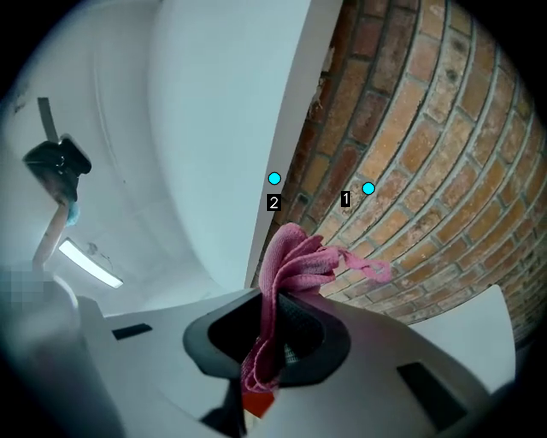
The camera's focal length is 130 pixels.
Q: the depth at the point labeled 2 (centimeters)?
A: 29.4 cm
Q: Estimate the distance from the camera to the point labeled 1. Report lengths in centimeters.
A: 25.0 cm
